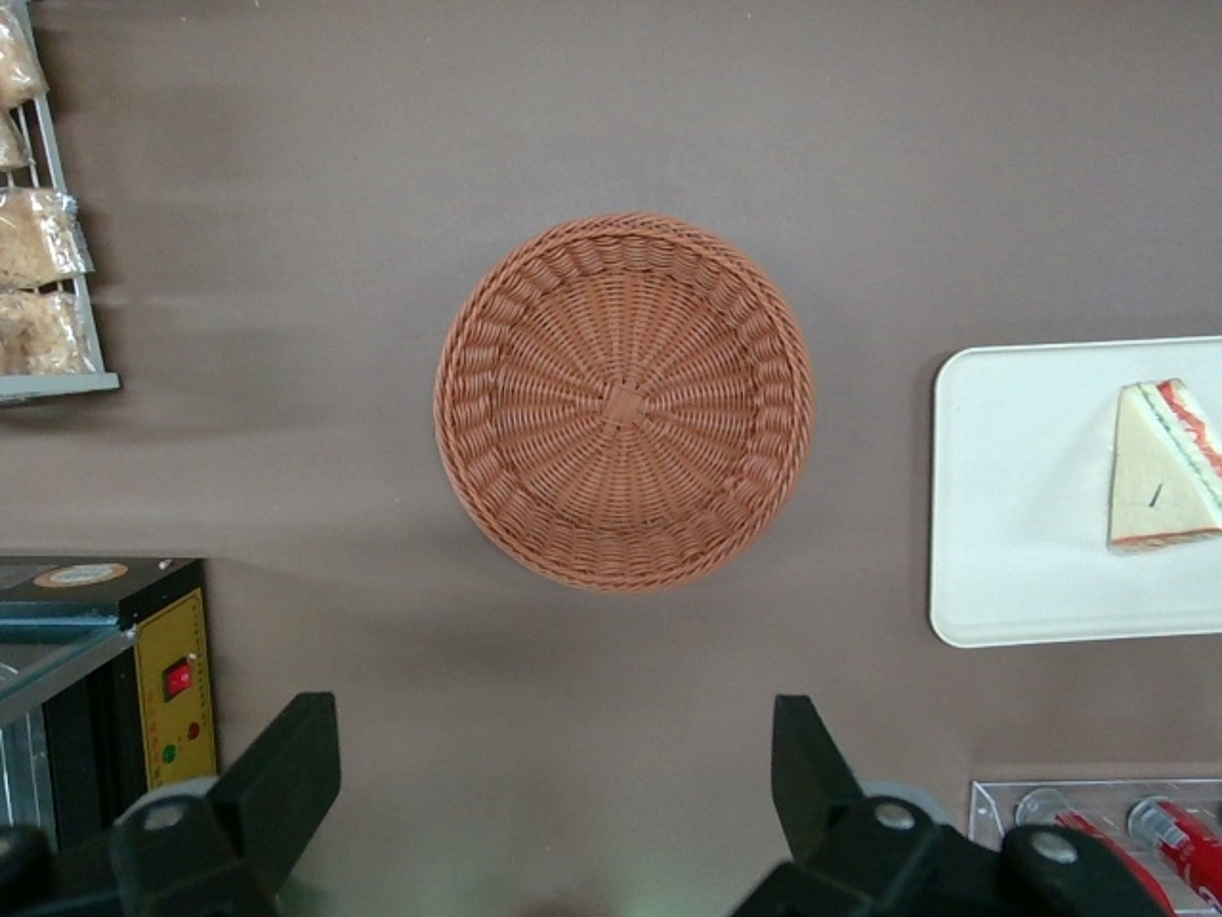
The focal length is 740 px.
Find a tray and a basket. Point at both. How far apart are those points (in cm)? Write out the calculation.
Tray: pixel (1012, 497), depth ≈ 64.7 cm
Basket: pixel (625, 398), depth ≈ 61.7 cm
Offset across the image ≈ 35.1 cm
Depth offset = 64.7 - 61.7 = 3.0 cm
Distance = sqrt(offset across the image^2 + depth offset^2) = sqrt(35.1^2 + 3.0^2) = 35.2 cm
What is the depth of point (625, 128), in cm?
59.6
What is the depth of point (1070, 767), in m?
0.691
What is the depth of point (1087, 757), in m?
0.690
